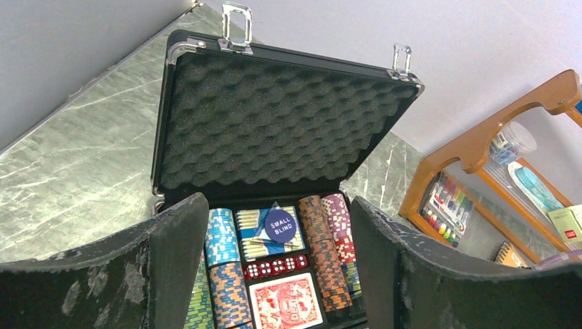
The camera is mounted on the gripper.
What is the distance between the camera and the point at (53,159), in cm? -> around 37.7cm
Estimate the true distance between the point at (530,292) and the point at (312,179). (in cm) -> around 43.8cm
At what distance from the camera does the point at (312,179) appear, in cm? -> around 48.0cm
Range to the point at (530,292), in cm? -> around 4.2cm
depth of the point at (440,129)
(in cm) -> around 66.5cm
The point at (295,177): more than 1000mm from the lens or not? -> no
